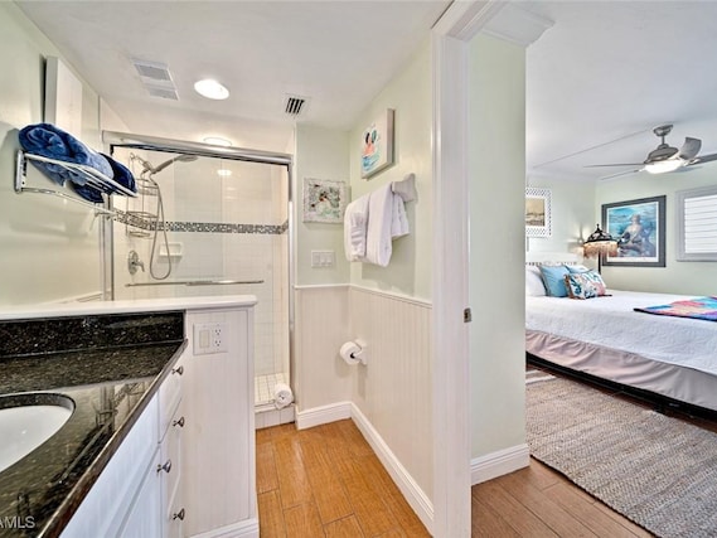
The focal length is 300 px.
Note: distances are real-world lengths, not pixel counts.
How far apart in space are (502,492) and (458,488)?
0.53 metres

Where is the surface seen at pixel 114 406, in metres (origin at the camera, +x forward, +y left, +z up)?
(0.62, 0.52, -0.29)

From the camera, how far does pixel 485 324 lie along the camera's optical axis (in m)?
1.57

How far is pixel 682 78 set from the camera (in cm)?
201

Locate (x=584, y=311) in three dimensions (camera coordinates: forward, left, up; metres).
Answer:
(2.76, -2.04, -0.39)

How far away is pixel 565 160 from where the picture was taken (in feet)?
11.8

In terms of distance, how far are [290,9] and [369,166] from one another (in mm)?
836

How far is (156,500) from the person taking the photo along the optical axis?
80cm

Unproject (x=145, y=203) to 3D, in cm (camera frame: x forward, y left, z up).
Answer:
(242, 177, 54)

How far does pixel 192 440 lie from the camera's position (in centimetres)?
112

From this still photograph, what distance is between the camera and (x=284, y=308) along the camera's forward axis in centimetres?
261

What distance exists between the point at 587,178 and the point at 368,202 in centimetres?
430

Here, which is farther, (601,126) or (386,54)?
(601,126)

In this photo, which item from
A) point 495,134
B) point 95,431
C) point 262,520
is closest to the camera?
point 95,431

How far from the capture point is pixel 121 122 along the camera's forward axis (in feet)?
6.45

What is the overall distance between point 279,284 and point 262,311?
30cm

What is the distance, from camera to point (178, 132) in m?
2.16

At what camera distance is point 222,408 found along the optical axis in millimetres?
1152

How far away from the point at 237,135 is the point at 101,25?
1.03 meters

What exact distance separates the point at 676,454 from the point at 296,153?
295 cm

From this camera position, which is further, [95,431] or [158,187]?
[158,187]

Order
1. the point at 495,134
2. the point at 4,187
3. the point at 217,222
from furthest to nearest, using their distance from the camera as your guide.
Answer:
the point at 217,222 > the point at 495,134 > the point at 4,187

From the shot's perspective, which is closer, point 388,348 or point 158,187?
point 388,348
